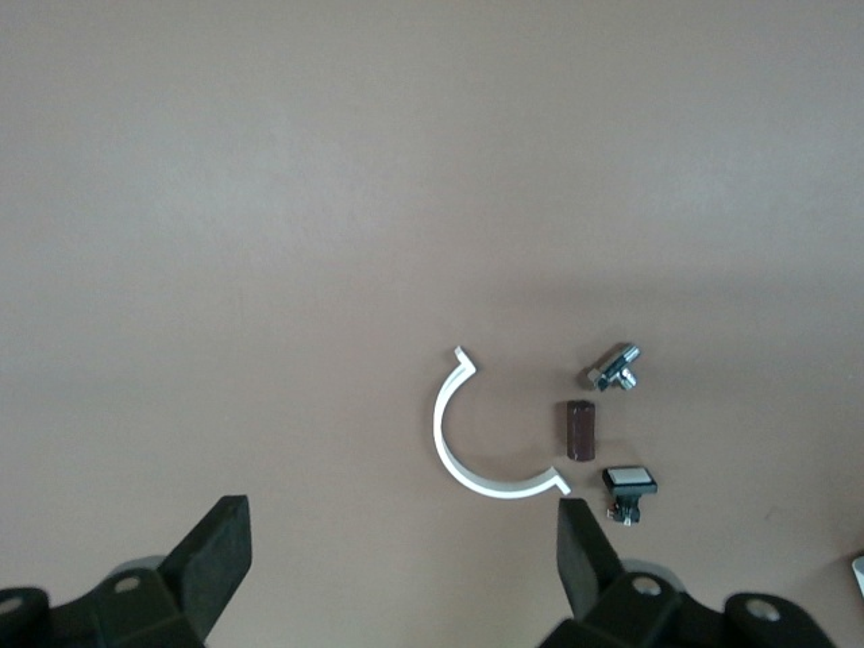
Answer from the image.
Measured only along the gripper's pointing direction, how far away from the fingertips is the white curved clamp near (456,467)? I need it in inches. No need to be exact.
16 inches
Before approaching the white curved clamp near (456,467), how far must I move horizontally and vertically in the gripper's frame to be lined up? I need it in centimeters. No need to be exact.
3 centimeters right and 12 centimeters down
